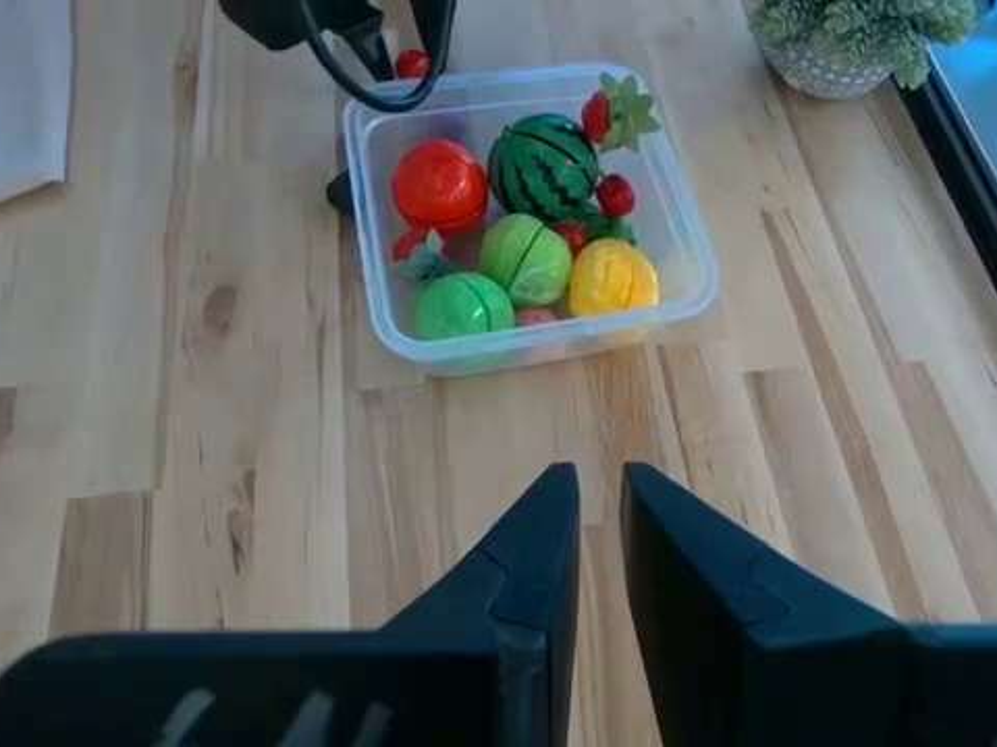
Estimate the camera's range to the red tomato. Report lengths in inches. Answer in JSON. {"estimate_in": 15.8}
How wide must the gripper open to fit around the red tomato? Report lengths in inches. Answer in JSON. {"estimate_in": 2.2}
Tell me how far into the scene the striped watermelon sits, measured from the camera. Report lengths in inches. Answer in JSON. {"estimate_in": 15.0}
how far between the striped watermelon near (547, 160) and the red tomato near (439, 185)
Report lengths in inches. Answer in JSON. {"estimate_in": 2.7}
